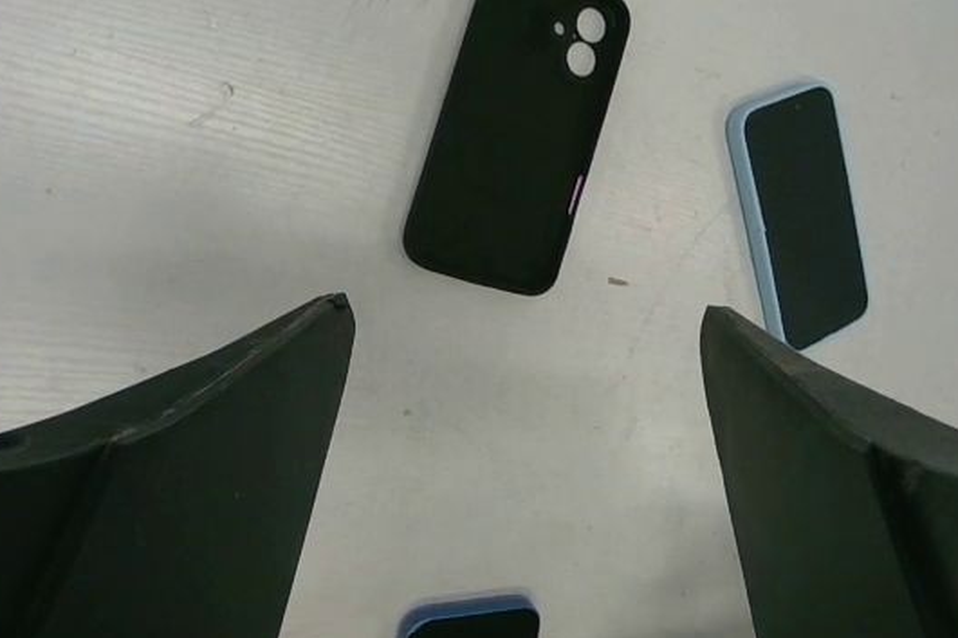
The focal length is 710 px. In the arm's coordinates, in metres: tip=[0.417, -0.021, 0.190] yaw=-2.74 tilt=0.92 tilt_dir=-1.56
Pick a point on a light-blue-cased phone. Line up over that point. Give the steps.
Light-blue-cased phone: pixel (801, 217)
Where the gripper would land: (353, 253)
Error right in the image ~ 0.250 m
Error up in the image ~ 0.015 m
Image right, in the arm's axes = (cos(yaw), sin(yaw)) = (cos(-2.74), sin(-2.74)) = (-0.920, -0.391)
Image up, in the arm's axes = (-sin(yaw), cos(yaw)) = (0.391, -0.920)
Move = error right * image right + error up * image up = 0.250 * (-0.920, -0.391) + 0.015 * (0.391, -0.920) = (-0.224, -0.112) m
Target = tip + move = (0.417, -0.021) + (-0.224, -0.112) = (0.193, -0.133) m
Distance to move = sqrt((-0.224)**2 + (-0.112)**2) = 0.250 m
Lined up to begin with (within 0.02 m)? 0.250 >= 0.02, so no
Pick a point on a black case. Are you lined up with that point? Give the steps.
Black case: pixel (516, 121)
Where the gripper would land: (353, 253)
Error right in the image ~ 0.073 m
Error up in the image ~ 0.059 m
Image right, in the arm's axes = (cos(yaw), sin(yaw)) = (cos(-2.74), sin(-2.74)) = (-0.920, -0.391)
Image up, in the arm's axes = (-sin(yaw), cos(yaw)) = (0.391, -0.920)
Move = error right * image right + error up * image up = 0.073 * (-0.920, -0.391) + 0.059 * (0.391, -0.920) = (-0.044, -0.083) m
Target = tip + move = (0.417, -0.021) + (-0.044, -0.083) = (0.373, -0.104) m
Distance to move = sqrt((-0.044)**2 + (-0.083)**2) = 0.094 m
Lined up (within 0.02 m)? 0.094 >= 0.02, so no
